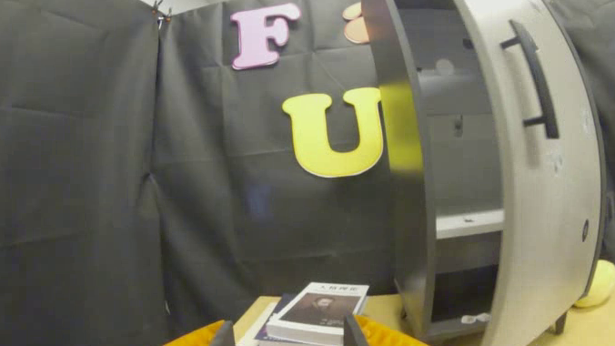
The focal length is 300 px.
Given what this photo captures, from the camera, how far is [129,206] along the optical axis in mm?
803

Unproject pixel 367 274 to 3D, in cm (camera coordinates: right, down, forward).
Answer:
(21.1, 38.9, 92.0)

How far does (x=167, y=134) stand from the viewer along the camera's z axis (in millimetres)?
954

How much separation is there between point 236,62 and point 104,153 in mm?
605

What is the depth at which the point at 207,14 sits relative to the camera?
102.1 centimetres

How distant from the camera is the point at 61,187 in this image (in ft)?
1.875

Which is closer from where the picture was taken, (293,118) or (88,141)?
(88,141)

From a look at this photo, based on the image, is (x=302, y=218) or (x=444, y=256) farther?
(x=302, y=218)

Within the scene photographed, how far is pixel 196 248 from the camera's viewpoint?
949 millimetres

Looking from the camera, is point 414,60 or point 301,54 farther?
point 301,54

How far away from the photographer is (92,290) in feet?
1.934

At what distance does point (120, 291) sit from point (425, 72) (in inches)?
44.74

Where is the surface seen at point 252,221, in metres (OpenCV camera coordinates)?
(-0.187, 0.189, 0.966)

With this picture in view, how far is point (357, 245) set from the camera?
3.042 ft

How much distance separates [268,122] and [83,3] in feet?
2.848

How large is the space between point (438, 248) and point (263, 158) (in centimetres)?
63.5

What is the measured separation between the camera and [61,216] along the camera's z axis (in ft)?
1.828

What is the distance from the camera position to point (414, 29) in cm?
69.7

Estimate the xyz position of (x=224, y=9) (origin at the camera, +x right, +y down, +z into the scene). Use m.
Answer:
(-0.338, -0.798, 1.024)

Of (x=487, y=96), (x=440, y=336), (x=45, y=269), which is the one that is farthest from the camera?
(x=487, y=96)

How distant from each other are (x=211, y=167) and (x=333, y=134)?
436 mm

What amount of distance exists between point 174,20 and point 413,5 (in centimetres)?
98.3

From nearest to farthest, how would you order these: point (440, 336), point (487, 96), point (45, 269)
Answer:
1. point (440, 336)
2. point (45, 269)
3. point (487, 96)
